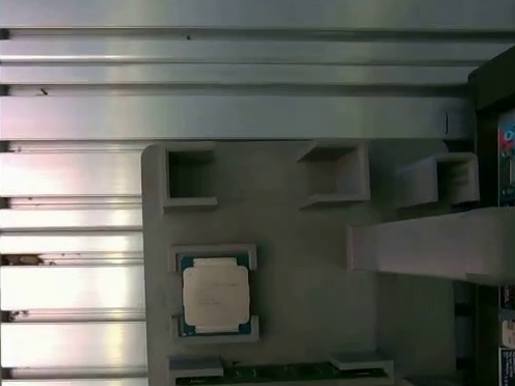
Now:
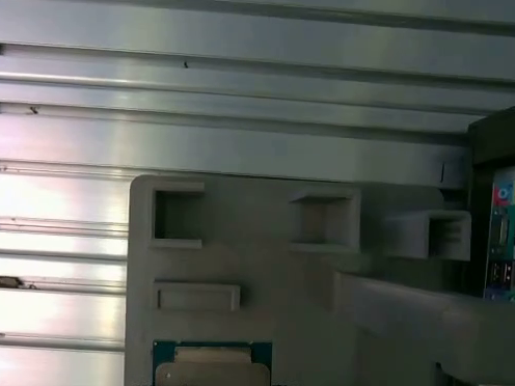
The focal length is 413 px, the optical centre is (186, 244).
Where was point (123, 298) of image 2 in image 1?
[141, 267]
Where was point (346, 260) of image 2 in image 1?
[359, 215]
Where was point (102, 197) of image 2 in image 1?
[115, 170]
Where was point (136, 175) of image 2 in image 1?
[146, 146]
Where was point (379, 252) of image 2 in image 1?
[390, 205]
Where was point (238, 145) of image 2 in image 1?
[244, 111]
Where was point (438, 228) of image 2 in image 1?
[446, 173]
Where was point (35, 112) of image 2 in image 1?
[45, 93]
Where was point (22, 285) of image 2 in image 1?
[42, 263]
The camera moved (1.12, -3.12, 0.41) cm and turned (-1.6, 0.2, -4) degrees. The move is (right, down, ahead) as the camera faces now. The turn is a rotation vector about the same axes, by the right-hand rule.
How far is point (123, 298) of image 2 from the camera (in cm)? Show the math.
Match in image 1: (141, 267)
Lens distortion: small
With the camera's turn undone = (141, 267) rotated by (1.6, -0.2, 4) degrees = (138, 252)
Shift in y = 252 - 298 = -46 px
Pixels from centre = 252 - 244 = 8 px
Depth = (focal length * move down - pixels from centre * move ahead) / shift = (413 * (-3.12) - 8 * 0.41) / (-46) = (-1288.56 - 3.28) / (-46) = -1291.84 / (-46) = 28.1 cm
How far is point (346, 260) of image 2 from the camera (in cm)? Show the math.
Match in image 1: (359, 215)
Lens distortion: small
With the camera's turn undone = (359, 215) rotated by (1.6, -0.2, 4) degrees = (360, 216)
Shift in y = 216 - 260 = -44 px
Pixels from centre = 216 - 244 = -28 px
Depth = (focal length * move down - pixels from centre * move ahead) / shift = (413 * (-3.12) - (-28) * 0.41) / (-44) = (-1288.56 - (-11.48)) / (-44) = -1277.08 / (-44) = 29.0 cm
